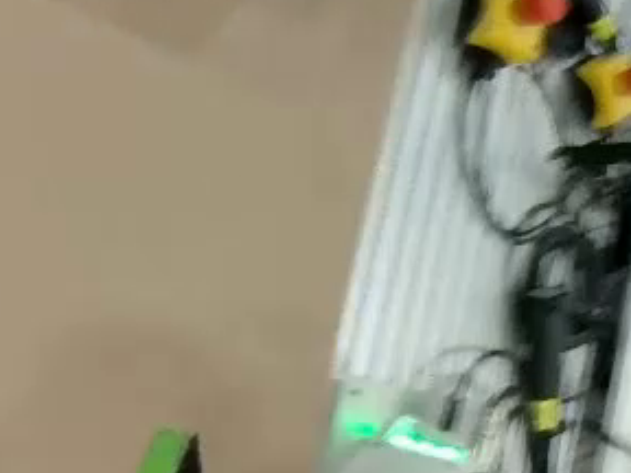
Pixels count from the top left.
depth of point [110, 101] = 40.3 centimetres
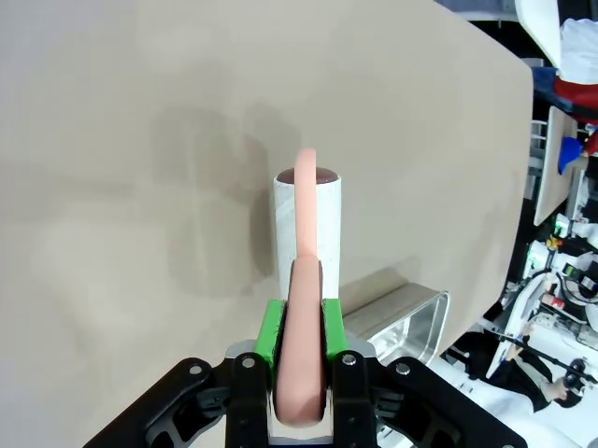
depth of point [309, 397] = 10.3 centimetres
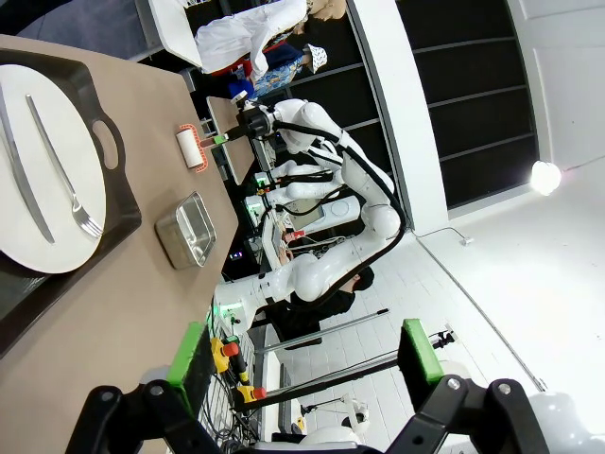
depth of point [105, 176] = 46.7 centimetres
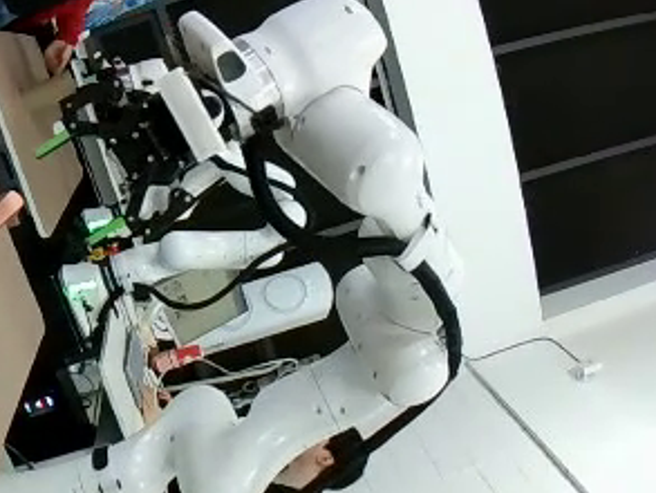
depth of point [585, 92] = 514.2 centimetres
